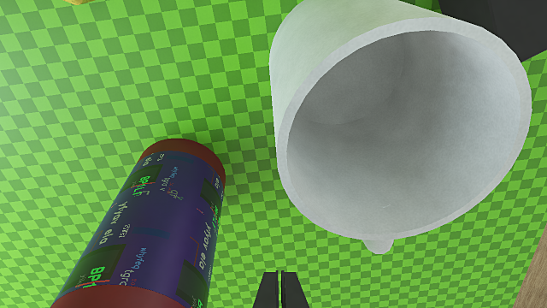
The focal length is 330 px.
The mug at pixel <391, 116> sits 17.1 centimetres from the camera.
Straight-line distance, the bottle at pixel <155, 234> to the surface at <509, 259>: 27.4 centimetres.
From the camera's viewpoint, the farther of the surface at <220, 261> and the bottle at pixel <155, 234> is the surface at <220, 261>.
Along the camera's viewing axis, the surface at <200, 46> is 17.0 centimetres out.
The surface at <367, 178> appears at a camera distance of 14.4 centimetres.
